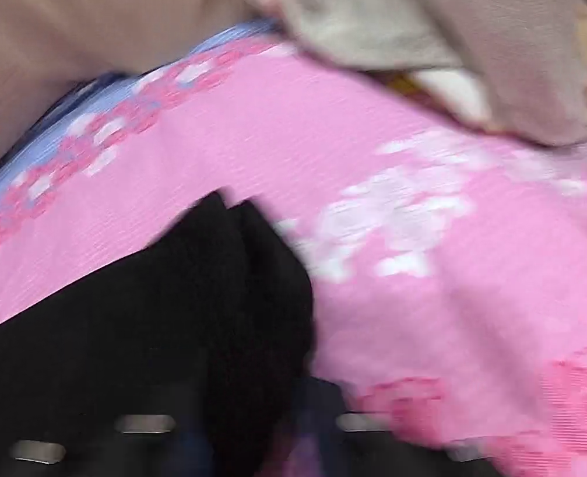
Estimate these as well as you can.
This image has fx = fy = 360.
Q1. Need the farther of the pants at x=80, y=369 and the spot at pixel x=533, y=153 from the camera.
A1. the spot at pixel x=533, y=153

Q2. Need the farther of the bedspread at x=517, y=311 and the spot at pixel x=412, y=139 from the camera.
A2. the spot at pixel x=412, y=139

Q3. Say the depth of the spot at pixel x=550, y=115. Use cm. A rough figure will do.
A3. 19 cm

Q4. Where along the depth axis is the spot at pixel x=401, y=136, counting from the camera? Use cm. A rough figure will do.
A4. 19 cm

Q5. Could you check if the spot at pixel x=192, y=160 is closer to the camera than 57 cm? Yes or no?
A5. yes

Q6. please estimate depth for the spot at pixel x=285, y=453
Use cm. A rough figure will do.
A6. 10 cm

